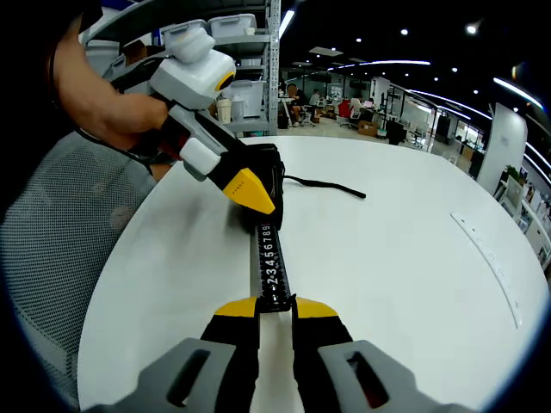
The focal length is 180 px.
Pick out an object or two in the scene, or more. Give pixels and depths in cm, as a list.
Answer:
- blade (268,258): 15.2 cm

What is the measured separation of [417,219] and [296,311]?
25.8 cm

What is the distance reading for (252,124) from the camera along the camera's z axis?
3.011 ft

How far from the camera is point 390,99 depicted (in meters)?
4.098

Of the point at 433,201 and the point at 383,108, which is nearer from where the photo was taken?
the point at 433,201

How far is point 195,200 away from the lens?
0.257 metres

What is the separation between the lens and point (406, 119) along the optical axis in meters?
4.022

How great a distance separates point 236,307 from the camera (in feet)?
0.284

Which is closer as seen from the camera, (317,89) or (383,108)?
(383,108)

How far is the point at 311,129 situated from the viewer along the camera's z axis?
3.858 m

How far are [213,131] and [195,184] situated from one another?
14.1cm

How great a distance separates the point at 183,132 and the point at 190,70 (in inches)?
2.42

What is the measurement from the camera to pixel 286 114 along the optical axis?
12.137 feet

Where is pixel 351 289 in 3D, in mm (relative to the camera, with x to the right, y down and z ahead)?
(68, 71, 148)

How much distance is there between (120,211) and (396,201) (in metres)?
0.473

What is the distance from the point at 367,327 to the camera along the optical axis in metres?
0.117

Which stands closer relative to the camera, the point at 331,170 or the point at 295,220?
the point at 295,220

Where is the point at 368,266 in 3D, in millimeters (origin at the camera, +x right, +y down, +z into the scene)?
(95, 56, 168)
